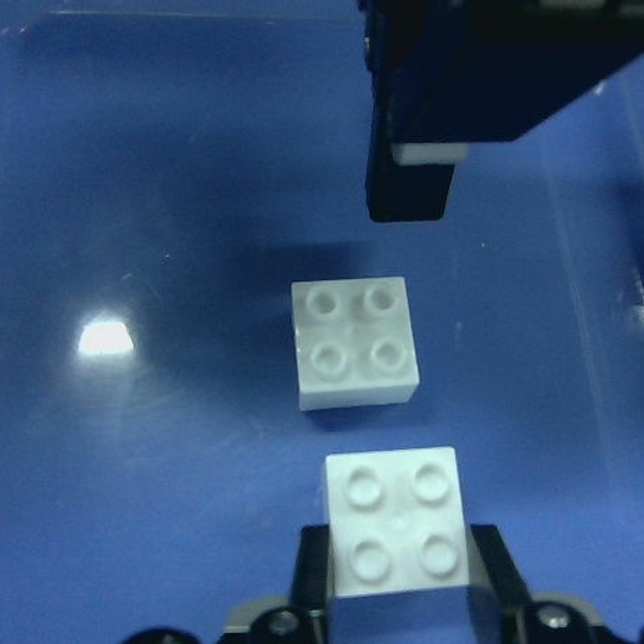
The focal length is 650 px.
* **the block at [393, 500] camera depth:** 153 millimeters
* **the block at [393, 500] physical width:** 31 millimeters
